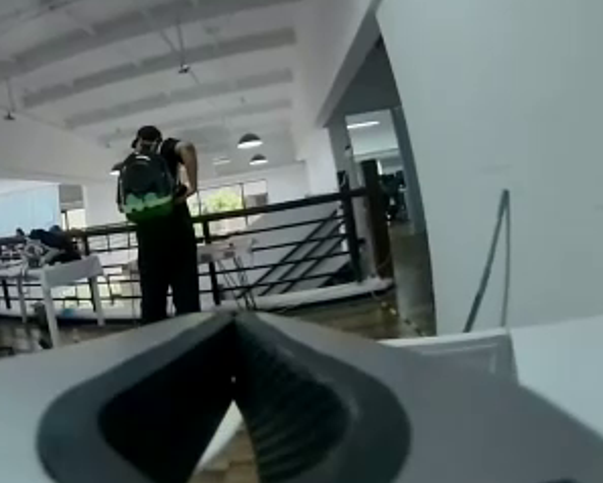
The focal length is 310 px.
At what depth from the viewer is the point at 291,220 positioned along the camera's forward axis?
3290 mm

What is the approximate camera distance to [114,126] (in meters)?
4.677

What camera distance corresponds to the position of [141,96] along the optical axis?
177.08 inches

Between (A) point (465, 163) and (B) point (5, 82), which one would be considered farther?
(B) point (5, 82)

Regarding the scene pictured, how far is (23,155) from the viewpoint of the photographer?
12.572ft

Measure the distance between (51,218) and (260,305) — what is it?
434.4cm

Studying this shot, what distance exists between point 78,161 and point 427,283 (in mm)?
5848

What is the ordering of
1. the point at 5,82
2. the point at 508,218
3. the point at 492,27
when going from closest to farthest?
the point at 492,27 → the point at 508,218 → the point at 5,82

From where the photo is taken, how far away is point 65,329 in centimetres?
272.7

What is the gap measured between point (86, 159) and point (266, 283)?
173.51 inches

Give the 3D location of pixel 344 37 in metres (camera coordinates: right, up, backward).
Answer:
(0.425, 1.670, -2.227)

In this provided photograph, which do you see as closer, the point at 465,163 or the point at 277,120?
the point at 465,163

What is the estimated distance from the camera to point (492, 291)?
1311 millimetres

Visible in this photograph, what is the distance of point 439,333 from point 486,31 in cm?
163.3

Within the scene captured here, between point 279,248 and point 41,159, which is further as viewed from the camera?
point 41,159

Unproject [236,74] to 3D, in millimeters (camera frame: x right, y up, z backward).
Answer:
(-1072, 2903, -4723)

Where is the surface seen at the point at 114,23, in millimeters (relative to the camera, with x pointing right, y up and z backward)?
(-2391, 2787, -2833)

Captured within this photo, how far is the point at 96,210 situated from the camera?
4515mm

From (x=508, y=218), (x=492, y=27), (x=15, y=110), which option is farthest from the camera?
(x=15, y=110)

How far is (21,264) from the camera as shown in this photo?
2.102 meters

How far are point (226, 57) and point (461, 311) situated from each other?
4715 millimetres

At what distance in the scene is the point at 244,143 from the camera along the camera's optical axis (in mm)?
5178

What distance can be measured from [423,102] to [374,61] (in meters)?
3.219
